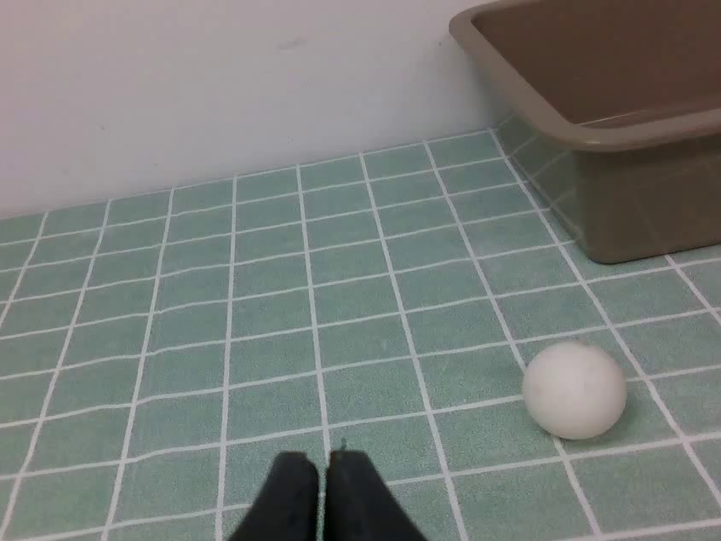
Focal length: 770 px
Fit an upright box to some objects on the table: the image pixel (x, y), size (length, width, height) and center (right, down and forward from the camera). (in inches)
white ball: [573, 389]; [1.4, 1.1, 1.2]; [3.4, 2.1, 12.5] in

